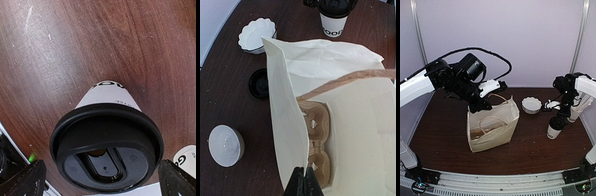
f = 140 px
Operator: Is the surface at (206, 148) further away from the camera than the surface at (315, 178)?
Robot: Yes.
Operator: Depth of the surface at (216, 111) from the viewer in inches? Leave out the unit.
Robot: 16.5
Operator: From the camera, how far is the surface at (227, 48) in inches? Leave out the unit.
Robot: 18.4
Operator: Is the surface at (246, 17) nearer the camera than the surface at (259, 79), or is it the reverse?
Robot: surface at (259, 79)
